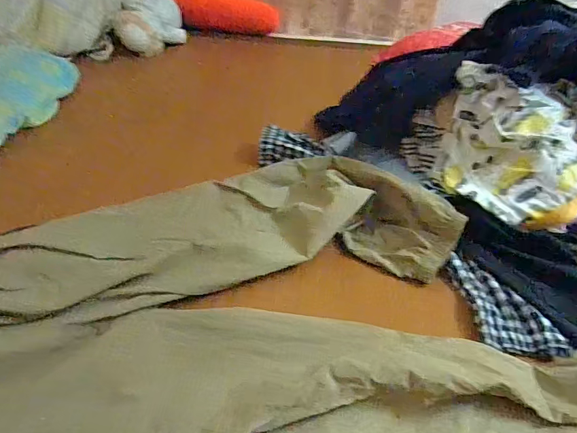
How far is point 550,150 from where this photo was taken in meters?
0.52

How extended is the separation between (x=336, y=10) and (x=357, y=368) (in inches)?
50.43

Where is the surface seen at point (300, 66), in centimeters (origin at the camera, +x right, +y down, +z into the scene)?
(3.9, -46.0, 121.6)

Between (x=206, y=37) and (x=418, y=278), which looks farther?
(x=206, y=37)

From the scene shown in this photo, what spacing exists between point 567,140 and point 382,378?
0.43 m

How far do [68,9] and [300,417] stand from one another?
3.722 ft

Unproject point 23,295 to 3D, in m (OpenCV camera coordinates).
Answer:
(-0.332, 0.100, 0.514)

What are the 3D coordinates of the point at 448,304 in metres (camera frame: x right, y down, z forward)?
(0.215, 0.118, 0.510)

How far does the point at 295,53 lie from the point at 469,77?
780mm

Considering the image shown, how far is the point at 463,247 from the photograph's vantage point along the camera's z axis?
55.8 centimetres

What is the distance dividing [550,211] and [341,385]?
0.39m

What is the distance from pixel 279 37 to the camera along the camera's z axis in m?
1.25

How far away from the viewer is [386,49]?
112.9cm

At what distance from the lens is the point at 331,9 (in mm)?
1337

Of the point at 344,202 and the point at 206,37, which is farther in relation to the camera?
the point at 206,37

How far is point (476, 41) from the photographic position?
57.8 cm

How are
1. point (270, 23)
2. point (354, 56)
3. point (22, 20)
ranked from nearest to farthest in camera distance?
point (22, 20) → point (354, 56) → point (270, 23)

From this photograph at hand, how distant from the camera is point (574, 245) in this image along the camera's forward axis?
1.889 feet

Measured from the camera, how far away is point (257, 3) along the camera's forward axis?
1.27 m

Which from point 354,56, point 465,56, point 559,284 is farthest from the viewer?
point 354,56

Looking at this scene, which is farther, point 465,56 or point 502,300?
point 465,56

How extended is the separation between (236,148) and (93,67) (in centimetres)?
41.5

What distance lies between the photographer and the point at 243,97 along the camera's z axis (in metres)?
1.21
